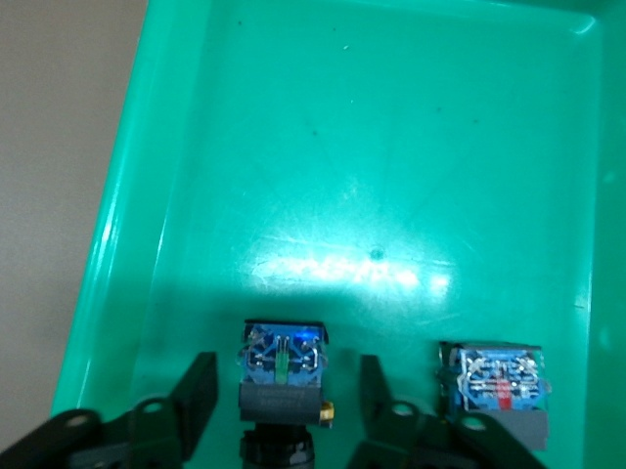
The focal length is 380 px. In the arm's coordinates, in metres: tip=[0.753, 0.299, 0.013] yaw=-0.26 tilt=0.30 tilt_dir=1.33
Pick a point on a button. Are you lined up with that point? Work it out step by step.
Button: at (282, 376)
Spot straight below the gripper: (290, 373)
Offset right in the picture ≈ -0.002 m
Offset up in the picture ≈ 0.001 m
Picture right, in the arm's axes = (cos(yaw), sin(yaw)) = (cos(-0.26), sin(-0.26)) = (0.966, -0.257)
Picture up, in the arm's axes = (-sin(yaw), cos(yaw)) = (0.257, 0.966)
Move = offset right × picture right + offset up × picture up = -0.002 × (0.966, -0.257) + 0.001 × (0.257, 0.966) = (-0.002, 0.001) m
Target = tip + move = (0.753, 0.299) + (-0.002, 0.001) = (0.751, 0.300) m
Distance to move = √((-0.002)² + 0.001²) = 0.002 m
Lined up (within 0.02 m)? 0.002 < 0.02, so yes
